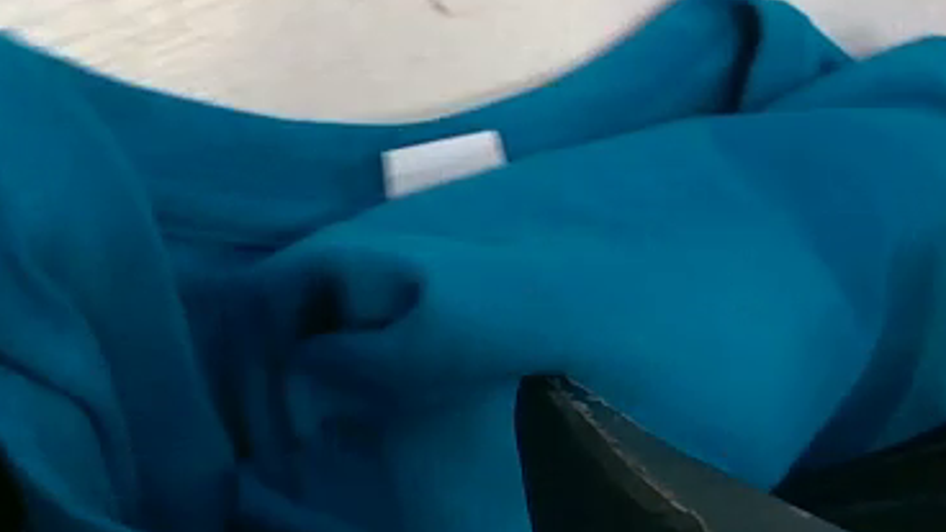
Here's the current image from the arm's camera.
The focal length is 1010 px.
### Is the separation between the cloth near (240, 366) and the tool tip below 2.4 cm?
Yes

